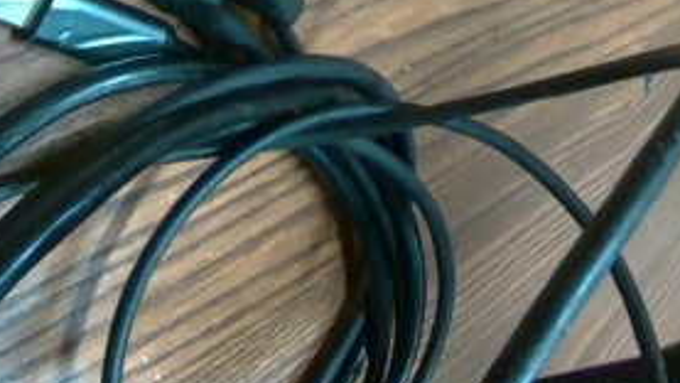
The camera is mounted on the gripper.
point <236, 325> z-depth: 17.5 centimetres
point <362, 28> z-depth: 17.8 centimetres
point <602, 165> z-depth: 28.5 centimetres
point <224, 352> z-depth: 17.4 centimetres
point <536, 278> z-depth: 27.1 centimetres
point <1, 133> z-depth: 12.3 centimetres
